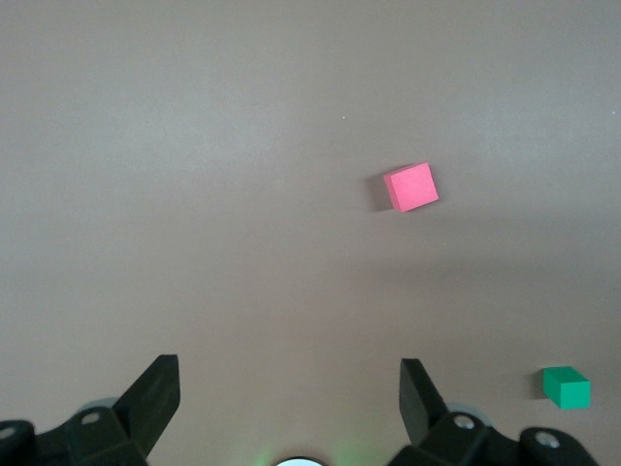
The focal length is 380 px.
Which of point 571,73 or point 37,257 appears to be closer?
point 571,73

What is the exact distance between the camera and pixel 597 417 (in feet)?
2.278

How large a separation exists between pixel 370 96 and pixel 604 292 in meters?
0.531

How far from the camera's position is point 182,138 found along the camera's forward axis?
0.616 metres

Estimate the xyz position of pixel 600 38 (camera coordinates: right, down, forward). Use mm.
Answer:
(446, -309, 582)

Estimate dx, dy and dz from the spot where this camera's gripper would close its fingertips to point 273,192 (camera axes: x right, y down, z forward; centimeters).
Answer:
(-5.7, -13.7, 46.5)

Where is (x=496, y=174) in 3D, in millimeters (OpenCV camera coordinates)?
(303, -104, 620)

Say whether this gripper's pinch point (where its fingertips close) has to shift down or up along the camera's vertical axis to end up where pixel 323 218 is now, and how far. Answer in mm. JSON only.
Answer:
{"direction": "up", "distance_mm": 93}

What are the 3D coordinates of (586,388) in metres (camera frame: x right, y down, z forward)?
(0.470, 0.261, 0.641)

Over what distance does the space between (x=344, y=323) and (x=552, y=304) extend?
0.368 meters

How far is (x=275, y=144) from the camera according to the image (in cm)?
61.6

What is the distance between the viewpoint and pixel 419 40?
0.586 meters

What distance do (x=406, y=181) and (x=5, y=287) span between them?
716 mm

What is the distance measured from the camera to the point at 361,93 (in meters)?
0.601

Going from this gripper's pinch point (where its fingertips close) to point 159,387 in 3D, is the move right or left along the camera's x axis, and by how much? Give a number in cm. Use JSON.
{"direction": "left", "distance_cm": 4.4}

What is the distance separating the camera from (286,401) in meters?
0.695

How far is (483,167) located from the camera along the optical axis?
61.8 cm

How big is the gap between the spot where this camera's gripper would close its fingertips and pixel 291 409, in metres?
0.594

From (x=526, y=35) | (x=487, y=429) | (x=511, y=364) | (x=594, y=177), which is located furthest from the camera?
(x=511, y=364)

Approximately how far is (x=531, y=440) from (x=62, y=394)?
0.834 m

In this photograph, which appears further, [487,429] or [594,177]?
[594,177]

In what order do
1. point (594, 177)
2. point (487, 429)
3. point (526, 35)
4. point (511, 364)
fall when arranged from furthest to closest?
point (511, 364) > point (594, 177) > point (526, 35) > point (487, 429)

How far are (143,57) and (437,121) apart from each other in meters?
0.483

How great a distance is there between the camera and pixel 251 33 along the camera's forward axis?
587 millimetres

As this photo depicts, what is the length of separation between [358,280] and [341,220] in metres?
0.108

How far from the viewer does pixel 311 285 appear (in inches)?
25.87

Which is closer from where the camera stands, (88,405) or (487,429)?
(487,429)
